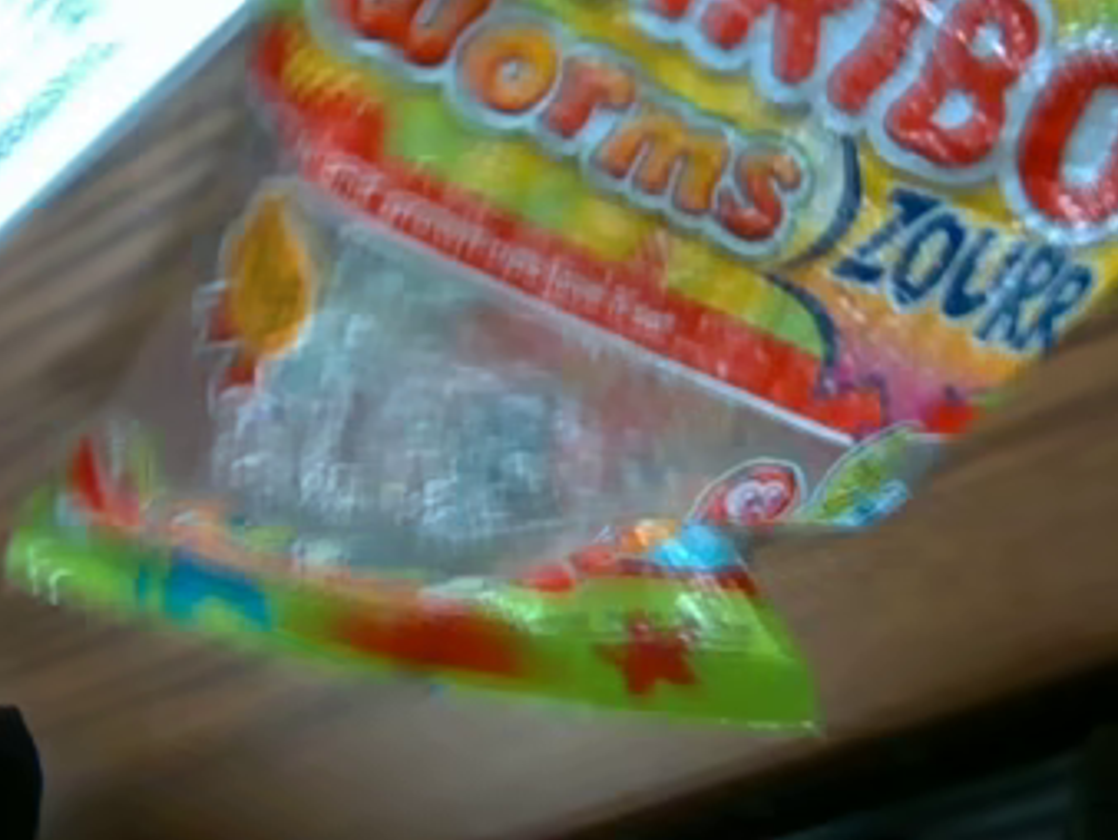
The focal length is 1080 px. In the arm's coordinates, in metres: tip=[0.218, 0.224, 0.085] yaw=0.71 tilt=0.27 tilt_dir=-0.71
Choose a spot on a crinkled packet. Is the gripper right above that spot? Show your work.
Crinkled packet: at (765, 71)
Going straight down, the gripper lands at: (535, 345)
Gap right in the picture ≈ 0.029 m
Gap up in the picture ≈ 0.032 m
Picture right, in the arm's axes = (cos(yaw), sin(yaw)) = (cos(0.71), sin(0.71)) = (0.758, 0.652)
Picture up, in the arm's axes = (-sin(yaw), cos(yaw)) = (-0.652, 0.758)
Move = gap right * picture right + gap up * picture up = 0.029 * (0.758, 0.652) + 0.032 * (-0.652, 0.758) = (0.001, 0.043) m
New position = tip + move = (0.218, 0.224) + (0.001, 0.043) = (0.219, 0.267) m
Length of the move = sqrt(0.001^2 + 0.043^2) = 0.043 m
Lined up (within 0.02 m)? 0.043 >= 0.02, so no
